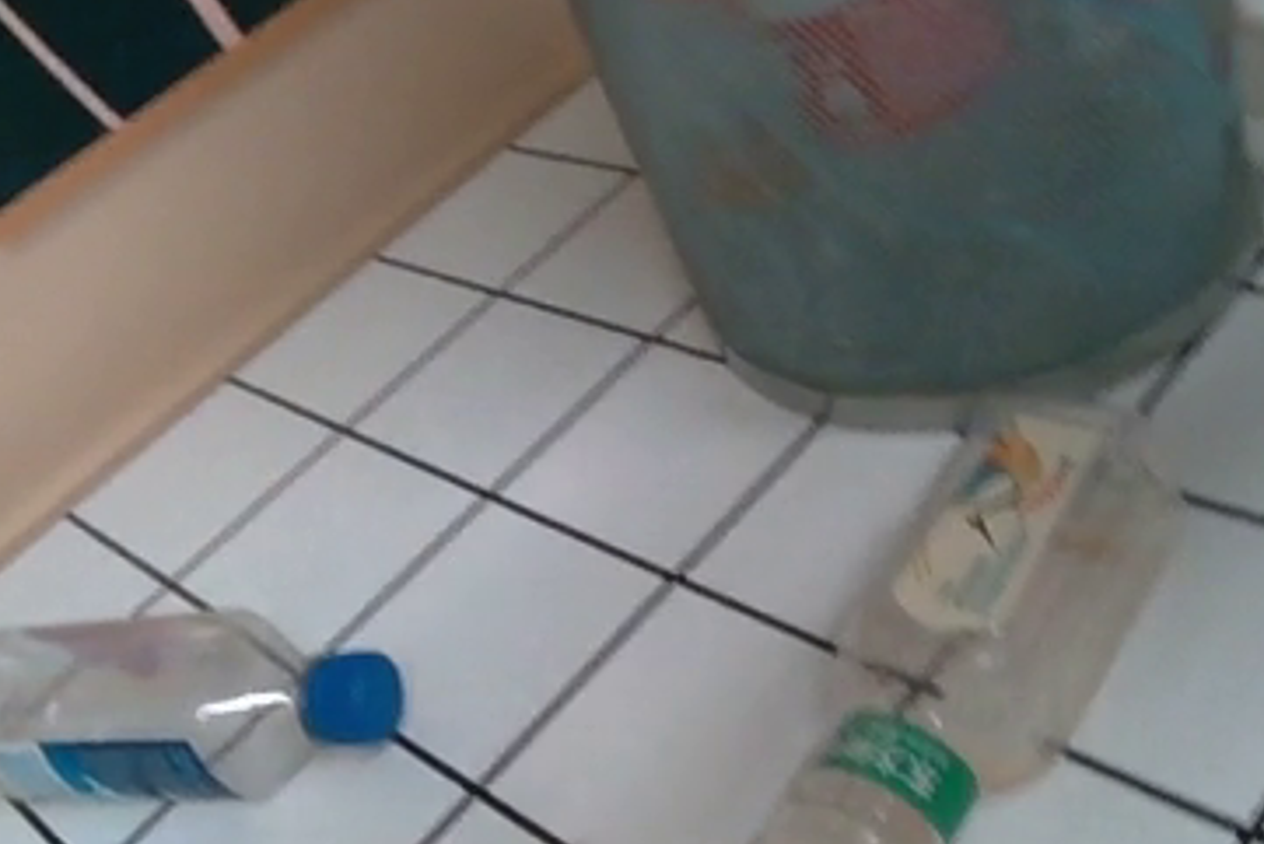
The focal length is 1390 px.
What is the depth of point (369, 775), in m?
0.459
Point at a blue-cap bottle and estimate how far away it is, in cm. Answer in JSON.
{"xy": [159, 712], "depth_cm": 44.4}
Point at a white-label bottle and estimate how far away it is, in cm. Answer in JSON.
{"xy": [975, 656], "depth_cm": 34.5}
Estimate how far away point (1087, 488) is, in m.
0.366
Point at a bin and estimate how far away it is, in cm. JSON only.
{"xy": [898, 99], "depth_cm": 39.7}
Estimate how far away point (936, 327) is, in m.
0.455
